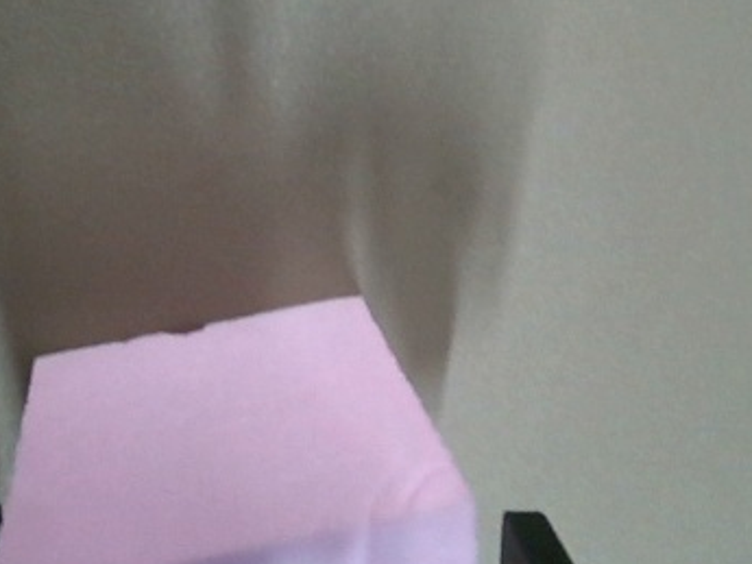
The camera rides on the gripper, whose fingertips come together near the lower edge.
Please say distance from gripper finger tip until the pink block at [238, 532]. approx. 6.5 centimeters
